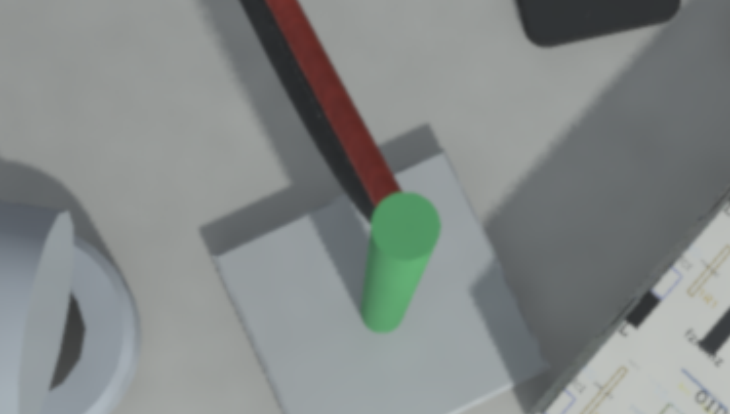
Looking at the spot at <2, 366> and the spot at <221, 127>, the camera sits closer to the spot at <2, 366>.
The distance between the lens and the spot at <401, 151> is 79.7 centimeters.
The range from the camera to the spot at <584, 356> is 74.8 centimeters.
